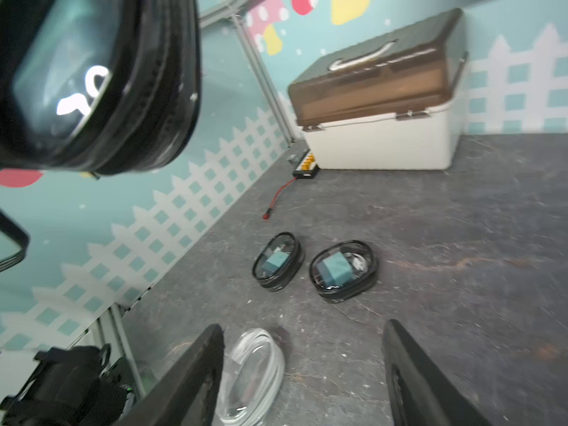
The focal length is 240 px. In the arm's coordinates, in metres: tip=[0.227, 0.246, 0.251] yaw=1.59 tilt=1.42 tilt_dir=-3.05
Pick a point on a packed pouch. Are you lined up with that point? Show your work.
Packed pouch: pixel (277, 260)
Spot straight below the gripper: below the image
Error right in the image ≈ -0.137 m
Error up in the image ≈ 0.256 m
Image right, in the arm's axes = (cos(yaw), sin(yaw)) = (cos(1.59), sin(1.59)) = (-0.019, 1.000)
Image up, in the arm's axes = (-sin(yaw), cos(yaw)) = (-1.000, -0.019)
Move = error right × image right + error up × image up = -0.137 × (-0.019, 1.000) + 0.256 × (-1.000, -0.019) = (-0.253, -0.142) m
Target = tip + move = (0.227, 0.246) + (-0.253, -0.142) = (-0.026, 0.104) m
Distance to move = √((-0.253)² + (-0.142)²) = 0.290 m
Lined up (within 0.02 m)? 0.290 ≥ 0.02, so no
